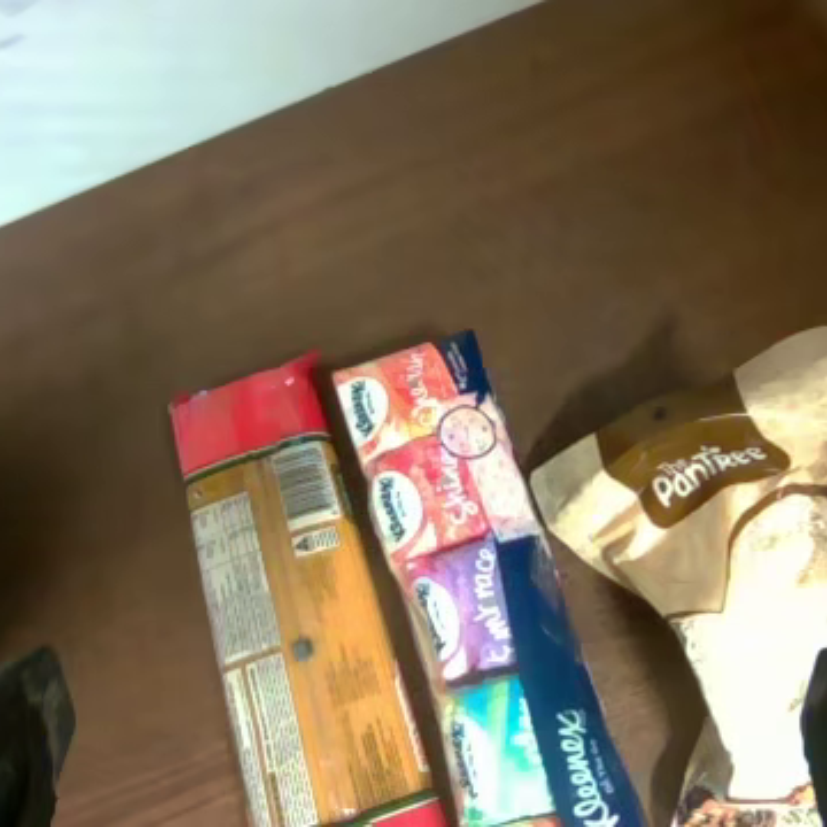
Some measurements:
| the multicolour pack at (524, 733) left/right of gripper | Right |
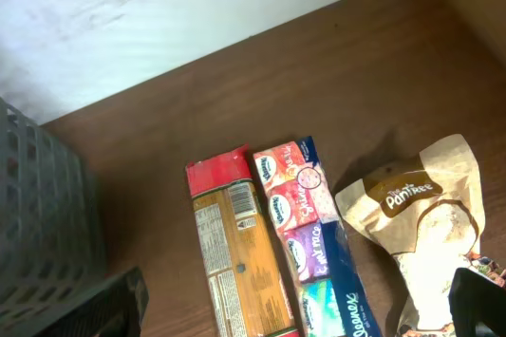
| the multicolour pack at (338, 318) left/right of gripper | Right |
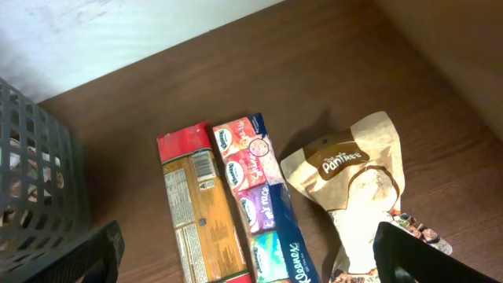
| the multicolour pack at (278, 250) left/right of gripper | Right |
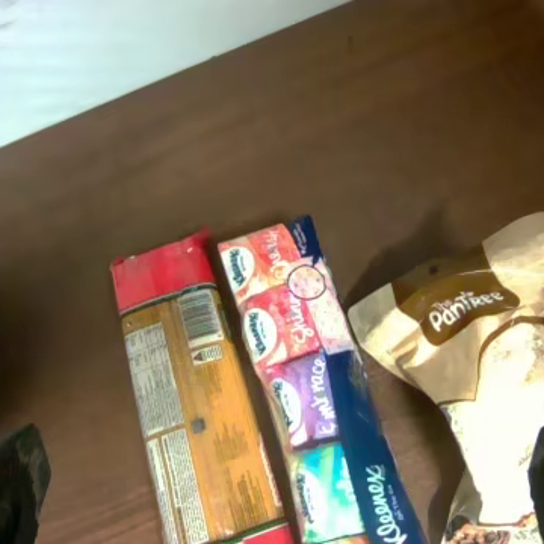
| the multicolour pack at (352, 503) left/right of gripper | Right |
